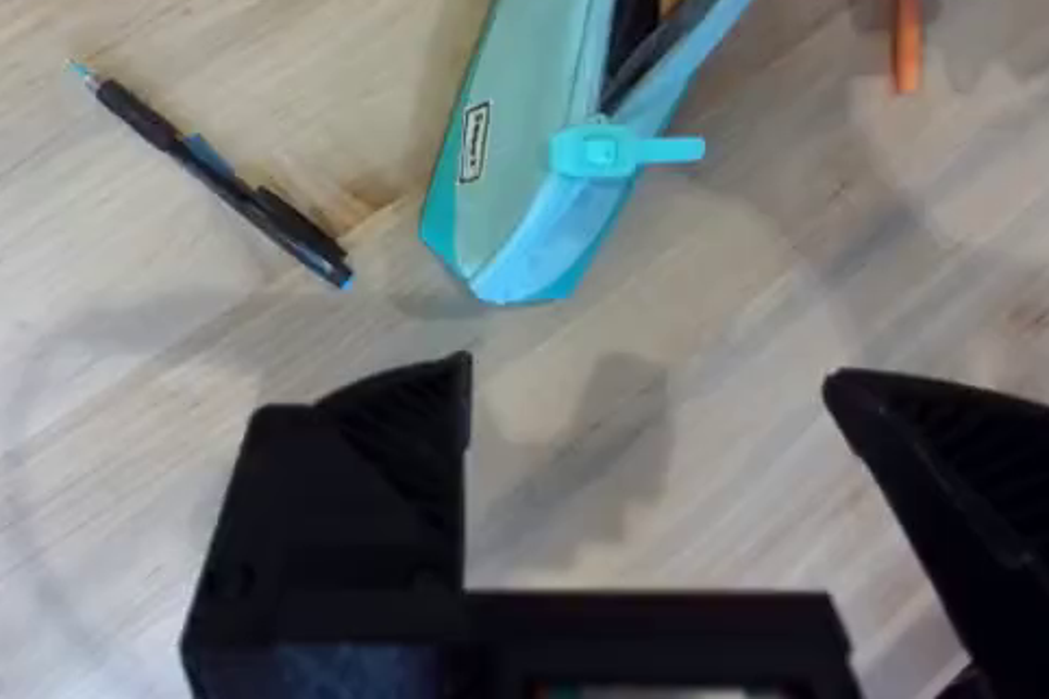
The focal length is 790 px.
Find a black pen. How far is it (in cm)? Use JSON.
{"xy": [257, 205], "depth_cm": 33.8}
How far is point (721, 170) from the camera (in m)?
0.399
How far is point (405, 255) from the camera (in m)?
0.359
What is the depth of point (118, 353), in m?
0.329
